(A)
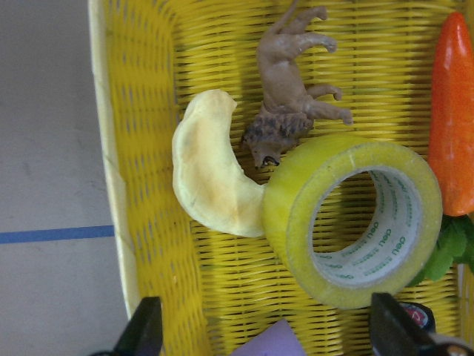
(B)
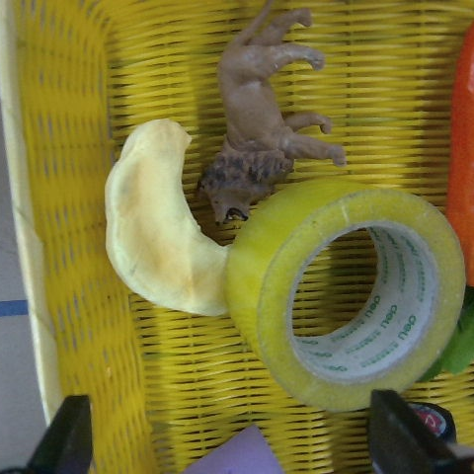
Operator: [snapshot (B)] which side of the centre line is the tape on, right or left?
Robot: right
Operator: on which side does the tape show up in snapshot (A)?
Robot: right
